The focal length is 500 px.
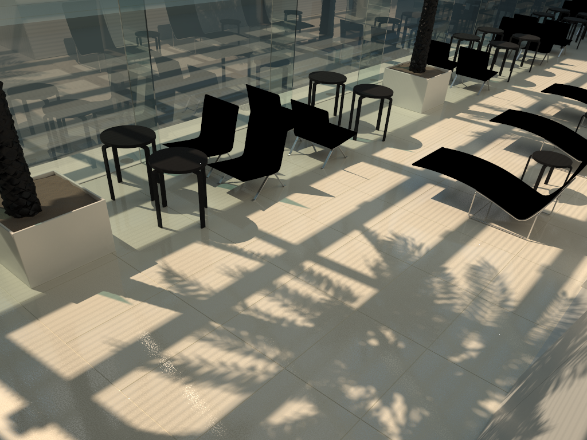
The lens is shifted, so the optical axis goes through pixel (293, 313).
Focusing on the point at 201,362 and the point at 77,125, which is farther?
the point at 77,125

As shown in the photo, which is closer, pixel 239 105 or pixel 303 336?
pixel 303 336

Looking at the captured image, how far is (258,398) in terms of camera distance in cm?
418

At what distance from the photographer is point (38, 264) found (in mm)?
5013

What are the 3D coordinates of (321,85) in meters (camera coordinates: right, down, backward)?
(0.56, -4.53, -9.93)

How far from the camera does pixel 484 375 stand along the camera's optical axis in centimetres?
454

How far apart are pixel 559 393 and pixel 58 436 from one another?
11.2 ft

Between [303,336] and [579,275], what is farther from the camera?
[579,275]

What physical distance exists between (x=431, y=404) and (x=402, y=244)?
2532mm

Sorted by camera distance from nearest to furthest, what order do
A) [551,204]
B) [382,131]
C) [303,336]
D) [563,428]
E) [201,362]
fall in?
[563,428], [201,362], [303,336], [551,204], [382,131]

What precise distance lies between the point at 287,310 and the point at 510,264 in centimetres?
286

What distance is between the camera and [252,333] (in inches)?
188

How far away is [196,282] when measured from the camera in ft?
17.5

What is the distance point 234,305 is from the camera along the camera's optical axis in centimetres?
508

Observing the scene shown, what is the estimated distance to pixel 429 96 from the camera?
392 inches

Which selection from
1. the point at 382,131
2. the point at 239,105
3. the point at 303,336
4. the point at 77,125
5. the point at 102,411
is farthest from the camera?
the point at 382,131

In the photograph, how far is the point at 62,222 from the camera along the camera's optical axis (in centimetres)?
500

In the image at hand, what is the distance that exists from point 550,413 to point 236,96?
7.56 metres

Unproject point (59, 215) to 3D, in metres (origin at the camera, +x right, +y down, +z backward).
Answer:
(-2.36, -0.98, -5.04)

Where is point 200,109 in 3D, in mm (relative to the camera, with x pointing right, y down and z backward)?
(-1469, -3206, -7880)

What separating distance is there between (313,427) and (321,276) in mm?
2058

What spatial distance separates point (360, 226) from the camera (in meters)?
6.46

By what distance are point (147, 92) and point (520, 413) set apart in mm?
5997
